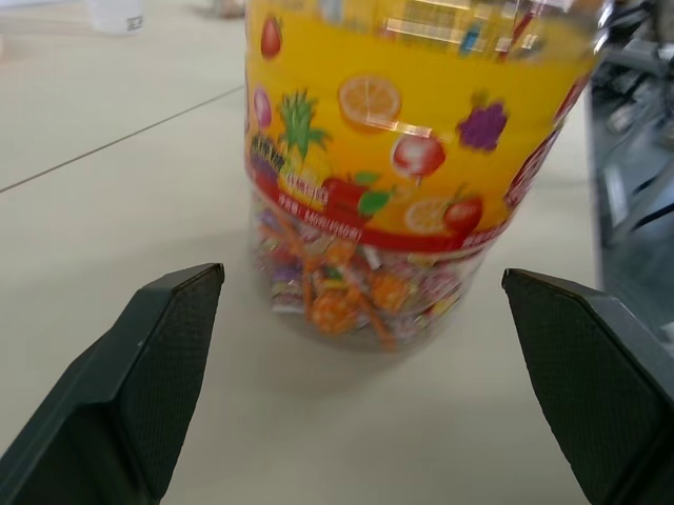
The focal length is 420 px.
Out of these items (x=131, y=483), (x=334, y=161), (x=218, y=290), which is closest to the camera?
(x=131, y=483)

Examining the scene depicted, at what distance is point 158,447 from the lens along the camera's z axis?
66 millimetres

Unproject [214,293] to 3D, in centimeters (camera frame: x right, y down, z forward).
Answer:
(-2.8, 0.9, 9.4)

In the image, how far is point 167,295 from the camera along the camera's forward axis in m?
0.073

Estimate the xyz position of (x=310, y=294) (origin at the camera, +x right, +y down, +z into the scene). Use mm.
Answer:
(-12, 18, 185)

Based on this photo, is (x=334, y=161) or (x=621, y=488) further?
(x=334, y=161)

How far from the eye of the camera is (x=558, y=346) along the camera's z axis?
0.079m

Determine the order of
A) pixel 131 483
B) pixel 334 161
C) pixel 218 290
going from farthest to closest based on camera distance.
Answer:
pixel 334 161, pixel 218 290, pixel 131 483

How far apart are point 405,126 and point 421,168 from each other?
0.048ft

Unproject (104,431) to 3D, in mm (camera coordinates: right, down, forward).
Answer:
(-32, 25, 57)

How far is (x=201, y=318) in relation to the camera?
3.39 inches

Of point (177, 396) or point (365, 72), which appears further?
point (365, 72)

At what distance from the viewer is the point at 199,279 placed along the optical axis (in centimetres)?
8.5

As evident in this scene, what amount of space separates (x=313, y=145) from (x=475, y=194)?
57mm

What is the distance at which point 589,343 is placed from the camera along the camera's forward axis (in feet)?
0.230

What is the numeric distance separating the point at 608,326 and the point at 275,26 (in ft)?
0.378

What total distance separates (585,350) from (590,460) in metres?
0.018

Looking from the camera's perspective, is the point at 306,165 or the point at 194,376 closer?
the point at 194,376

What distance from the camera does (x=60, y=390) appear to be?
57mm

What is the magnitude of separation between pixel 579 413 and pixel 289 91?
0.375 ft

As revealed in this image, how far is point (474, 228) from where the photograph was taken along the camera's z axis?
6.00 inches

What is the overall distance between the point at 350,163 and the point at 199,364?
7.9 centimetres

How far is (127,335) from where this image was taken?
65 mm
